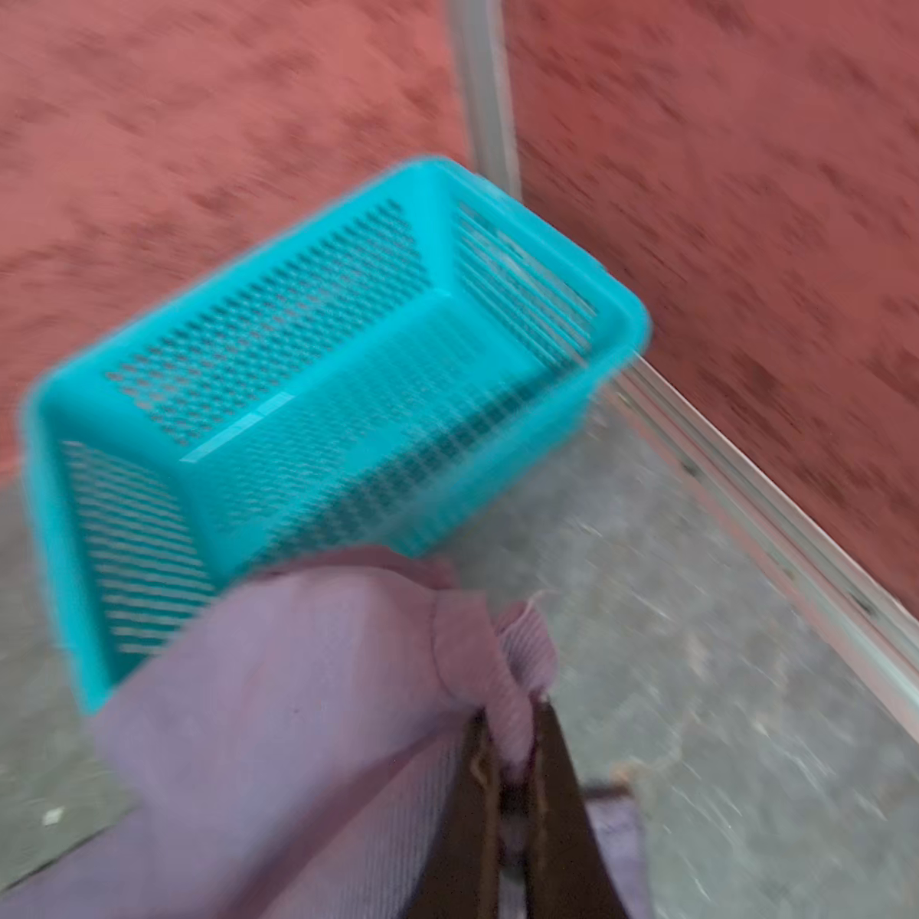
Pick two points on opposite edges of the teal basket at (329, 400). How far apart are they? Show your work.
Real size ≈ 36.1 cm
Edges: (45, 569), (589, 256)
Size in the image = √((589 − 45)² + (569 − 256)²) = 628 px
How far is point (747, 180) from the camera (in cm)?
29.0
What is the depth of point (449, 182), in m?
0.417
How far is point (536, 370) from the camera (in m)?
0.437
